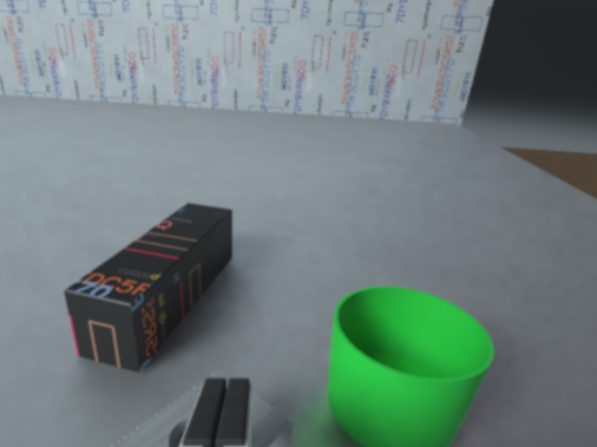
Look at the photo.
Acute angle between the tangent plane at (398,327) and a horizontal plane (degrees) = 87
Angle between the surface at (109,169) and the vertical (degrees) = 90
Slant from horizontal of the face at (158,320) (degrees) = 90
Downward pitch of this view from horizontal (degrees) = 22
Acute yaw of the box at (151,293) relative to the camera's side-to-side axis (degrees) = 78
